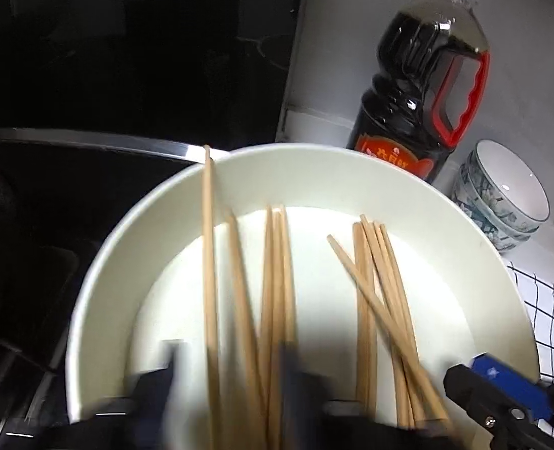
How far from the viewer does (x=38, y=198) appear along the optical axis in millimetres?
255

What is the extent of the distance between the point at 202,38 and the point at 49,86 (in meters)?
0.206

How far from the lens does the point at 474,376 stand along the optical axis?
4.35 inches

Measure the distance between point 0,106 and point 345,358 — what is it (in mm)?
521

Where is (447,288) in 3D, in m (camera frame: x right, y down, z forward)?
(0.150, 0.049, 0.237)

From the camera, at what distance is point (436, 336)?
0.678ft

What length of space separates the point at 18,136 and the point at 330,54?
0.417m

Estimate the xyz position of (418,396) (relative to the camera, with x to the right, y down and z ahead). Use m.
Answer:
(0.099, 0.107, 0.168)

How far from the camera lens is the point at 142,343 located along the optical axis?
163 mm

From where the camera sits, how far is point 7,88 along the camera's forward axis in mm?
269

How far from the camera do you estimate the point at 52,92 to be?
0.914 ft

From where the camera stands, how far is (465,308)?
22.2cm

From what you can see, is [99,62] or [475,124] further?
[475,124]

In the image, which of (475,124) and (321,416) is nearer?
(321,416)

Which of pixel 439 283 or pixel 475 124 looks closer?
pixel 439 283

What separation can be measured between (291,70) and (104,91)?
196 mm

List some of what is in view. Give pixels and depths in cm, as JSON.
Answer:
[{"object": "white bowl", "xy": [107, 256], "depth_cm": 13.6}]

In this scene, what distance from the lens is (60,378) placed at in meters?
0.150
